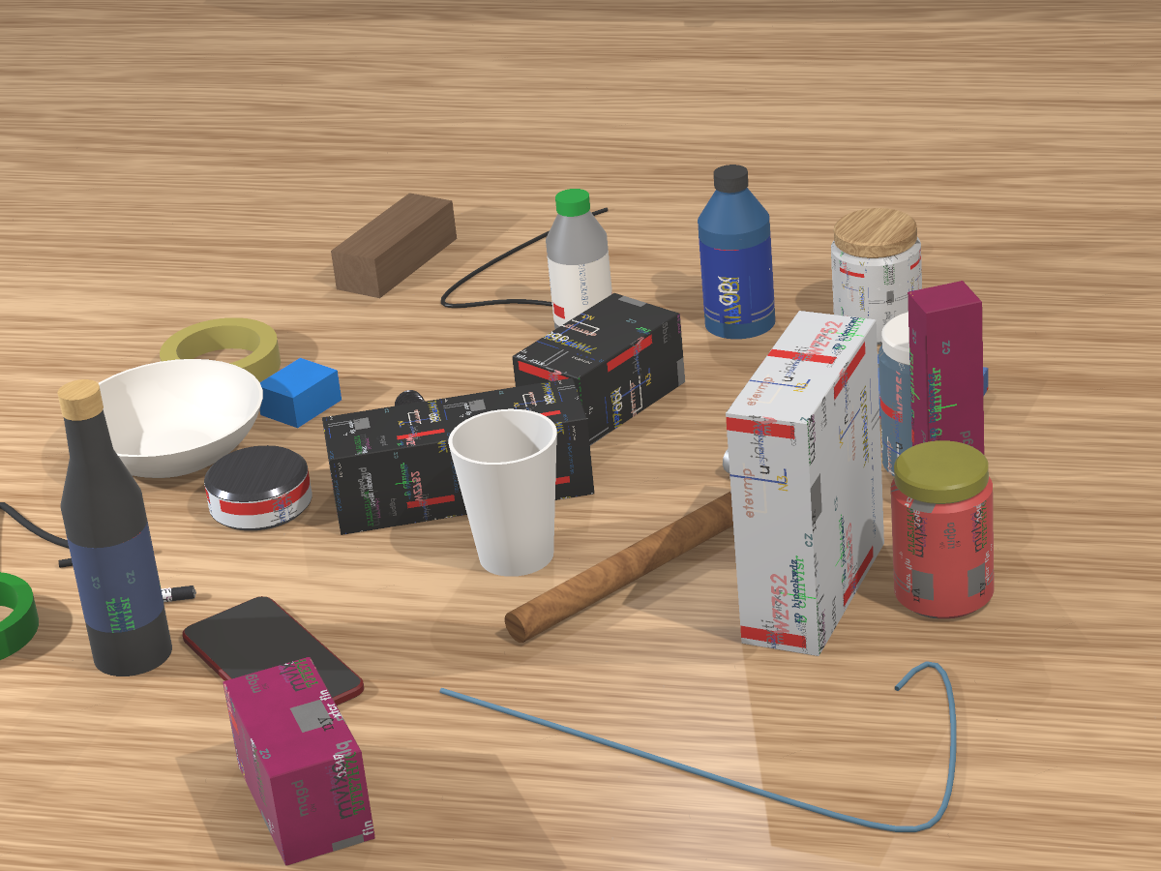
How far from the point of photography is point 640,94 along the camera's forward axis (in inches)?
114.33

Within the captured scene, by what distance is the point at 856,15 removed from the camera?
119.77 inches

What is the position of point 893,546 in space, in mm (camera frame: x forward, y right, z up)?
(2009, 232, -82)

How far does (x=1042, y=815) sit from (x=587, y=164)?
1.135 meters

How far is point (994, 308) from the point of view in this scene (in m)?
2.420

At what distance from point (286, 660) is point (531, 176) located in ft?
2.820

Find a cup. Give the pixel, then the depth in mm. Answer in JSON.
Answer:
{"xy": [508, 487], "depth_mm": 2057}

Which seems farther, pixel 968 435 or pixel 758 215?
pixel 758 215

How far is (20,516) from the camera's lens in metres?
2.242

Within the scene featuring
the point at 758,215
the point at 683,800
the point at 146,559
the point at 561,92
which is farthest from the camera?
the point at 561,92

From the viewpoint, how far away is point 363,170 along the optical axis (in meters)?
2.795

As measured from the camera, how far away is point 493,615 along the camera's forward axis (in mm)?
2065

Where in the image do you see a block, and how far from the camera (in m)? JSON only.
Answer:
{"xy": [394, 245], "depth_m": 2.545}

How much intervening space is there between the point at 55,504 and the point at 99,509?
312mm

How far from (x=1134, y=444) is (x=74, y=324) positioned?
39.19 inches

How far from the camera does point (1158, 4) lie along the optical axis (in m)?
2.995

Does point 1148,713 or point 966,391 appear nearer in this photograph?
point 1148,713

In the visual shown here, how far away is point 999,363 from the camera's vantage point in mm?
2333

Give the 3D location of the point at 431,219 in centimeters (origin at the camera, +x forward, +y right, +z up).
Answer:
(259.1, -14.3, 20.7)
